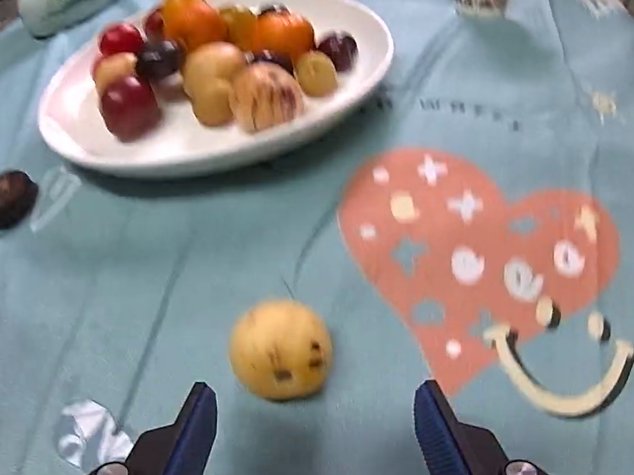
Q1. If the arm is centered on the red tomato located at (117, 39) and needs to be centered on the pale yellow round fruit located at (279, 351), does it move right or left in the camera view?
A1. right

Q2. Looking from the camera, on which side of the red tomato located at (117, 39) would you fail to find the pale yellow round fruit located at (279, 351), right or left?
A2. left

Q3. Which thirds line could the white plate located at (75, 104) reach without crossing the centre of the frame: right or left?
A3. left

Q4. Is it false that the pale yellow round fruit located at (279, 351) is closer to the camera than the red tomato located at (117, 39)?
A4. no

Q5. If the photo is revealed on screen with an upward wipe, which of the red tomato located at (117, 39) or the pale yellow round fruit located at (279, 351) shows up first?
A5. the pale yellow round fruit

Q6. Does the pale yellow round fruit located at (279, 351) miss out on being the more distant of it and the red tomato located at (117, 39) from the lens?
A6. yes

